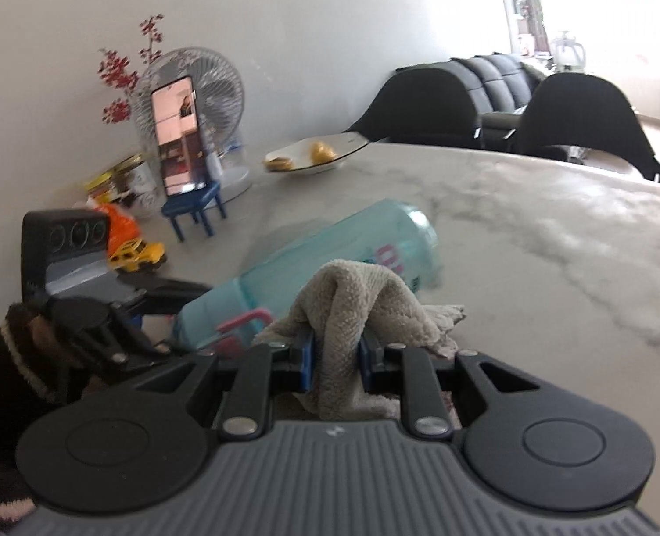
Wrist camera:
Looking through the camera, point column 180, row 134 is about 36.0cm away.
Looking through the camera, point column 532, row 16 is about 254.0cm away.
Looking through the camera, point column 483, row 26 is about 200.6cm away.
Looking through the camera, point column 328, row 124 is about 114.1cm away.
